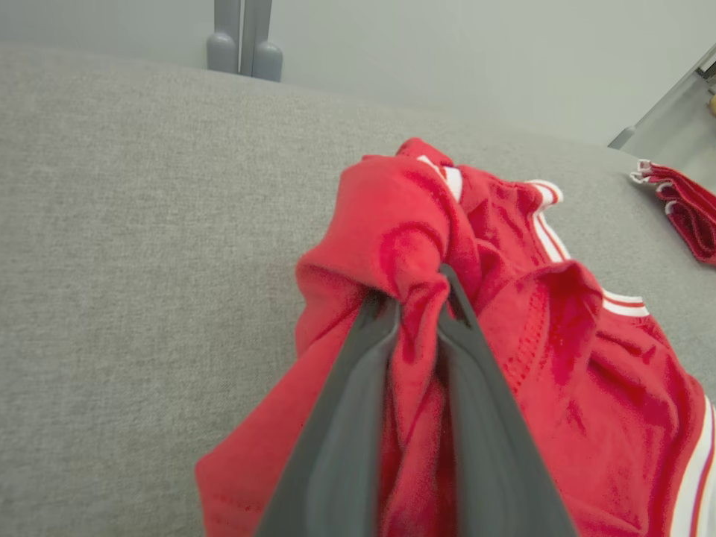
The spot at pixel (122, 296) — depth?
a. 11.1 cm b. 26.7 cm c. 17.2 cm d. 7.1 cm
c
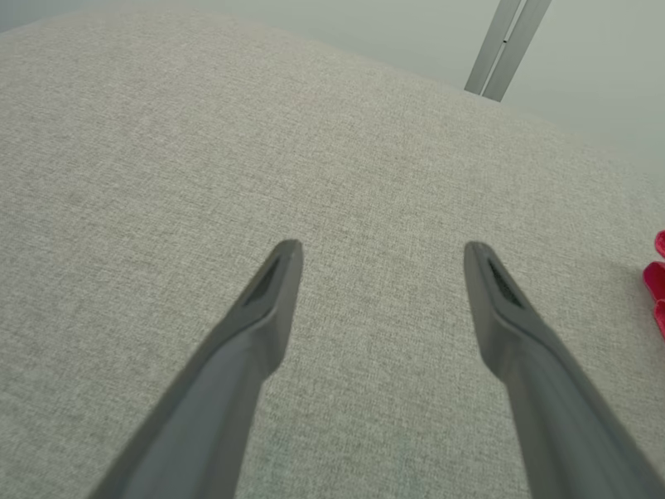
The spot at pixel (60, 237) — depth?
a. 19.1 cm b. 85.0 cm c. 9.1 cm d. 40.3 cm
a
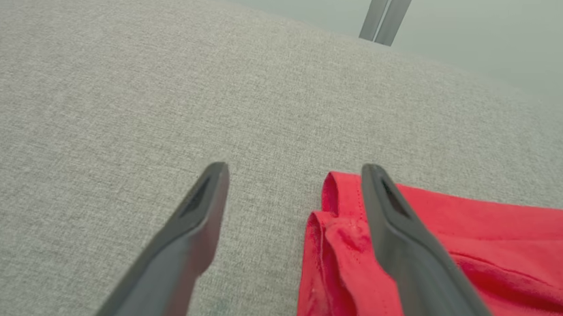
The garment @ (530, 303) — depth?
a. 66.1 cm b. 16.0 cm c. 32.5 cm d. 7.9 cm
b
